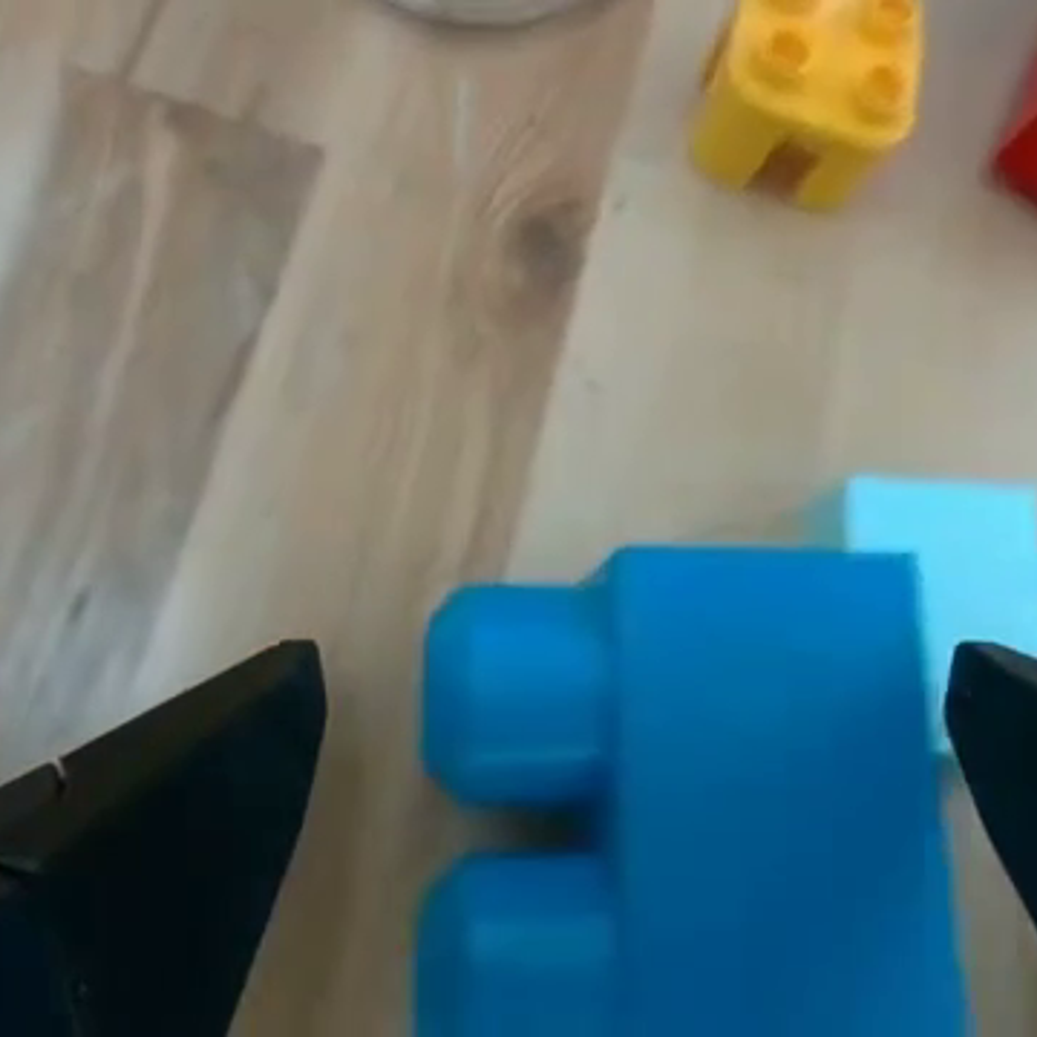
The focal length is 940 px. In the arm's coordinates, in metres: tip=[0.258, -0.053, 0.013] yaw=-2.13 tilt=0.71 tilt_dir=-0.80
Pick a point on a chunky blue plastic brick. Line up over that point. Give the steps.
Chunky blue plastic brick: at (715, 764)
Spot straight below the gripper: (648, 690)
Offset right in the image ≈ 0.007 m
Offset up in the image ≈ -0.009 m
Image right, in the arm's axes = (cos(yaw), sin(yaw)) = (cos(-2.13), sin(-2.13)) = (-0.531, -0.848)
Image up, in the arm's axes = (-sin(yaw), cos(yaw)) = (0.848, -0.531)
Move = offset right · image right + offset up · image up = 0.007 · (-0.531, -0.848) + (-0.009) · (0.848, -0.531) = (-0.011, -0.001) m
Target = tip + move = (0.258, -0.053) + (-0.011, -0.001) = (0.247, -0.054) m
Length of the move = √((-0.011)² + (-0.001)²) = 0.011 m
Already lined up (within 0.02 m)? 0.011 < 0.02, so yes
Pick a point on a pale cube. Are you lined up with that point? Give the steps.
Pale cube: at (957, 571)
Spot straight below the gripper: (648, 690)
Offset right in the image ≈ 0.049 m
Offset up in the image ≈ 0.020 m
Image right, in the arm's axes = (cos(yaw), sin(yaw)) = (cos(-2.13), sin(-2.13)) = (-0.531, -0.848)
Image up, in the arm's axes = (-sin(yaw), cos(yaw)) = (0.848, -0.531)
Move = offset right · image right + offset up · image up = 0.049 · (-0.531, -0.848) + 0.020 · (0.848, -0.531) = (-0.009, -0.052) m
Target = tip + move = (0.258, -0.053) + (-0.009, -0.052) = (0.249, -0.105) m
Length of the move = √((-0.009)² + (-0.052)²) = 0.053 m
Lined up (within 0.02 m)? 0.053 ≥ 0.02, so no
